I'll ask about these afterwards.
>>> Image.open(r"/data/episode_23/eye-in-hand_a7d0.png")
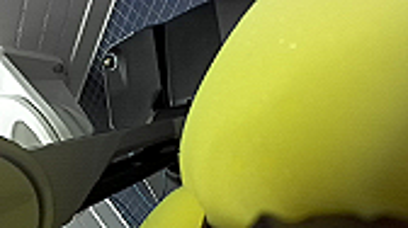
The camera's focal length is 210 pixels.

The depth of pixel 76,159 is 20.6 centimetres.
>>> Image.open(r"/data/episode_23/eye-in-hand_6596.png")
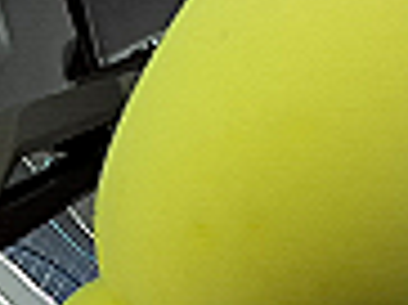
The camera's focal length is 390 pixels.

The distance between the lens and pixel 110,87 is 29.1 centimetres.
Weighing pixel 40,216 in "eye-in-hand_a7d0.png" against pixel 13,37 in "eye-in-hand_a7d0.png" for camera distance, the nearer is pixel 40,216 in "eye-in-hand_a7d0.png".
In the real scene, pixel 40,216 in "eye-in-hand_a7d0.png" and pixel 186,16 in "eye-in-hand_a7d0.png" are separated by 55.7 centimetres, point to point.
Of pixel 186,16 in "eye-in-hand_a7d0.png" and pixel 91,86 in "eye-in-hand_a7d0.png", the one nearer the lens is pixel 186,16 in "eye-in-hand_a7d0.png".
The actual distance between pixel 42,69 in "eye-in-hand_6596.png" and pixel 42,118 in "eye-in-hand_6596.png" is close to 36.1 centimetres.
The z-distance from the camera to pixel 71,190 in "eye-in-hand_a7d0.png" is 19.5 centimetres.
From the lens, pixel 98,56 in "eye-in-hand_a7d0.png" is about 110.7 centimetres away.
